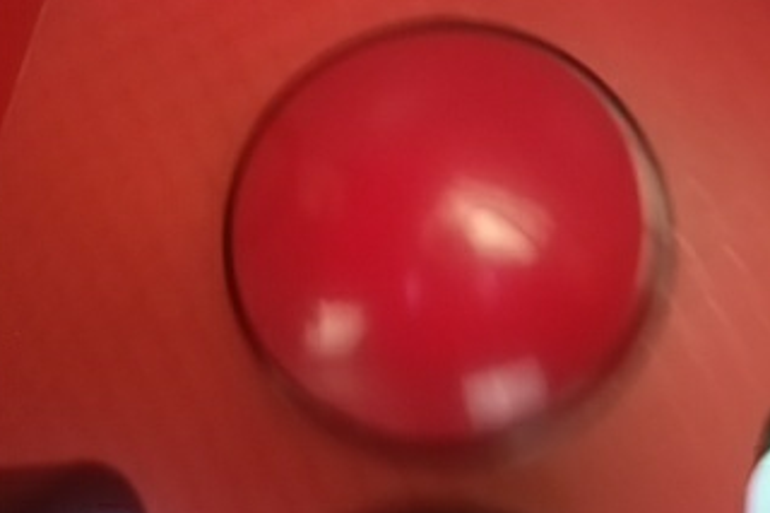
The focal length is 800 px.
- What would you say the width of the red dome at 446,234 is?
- 7.7cm
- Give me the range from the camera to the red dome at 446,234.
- 13.8cm
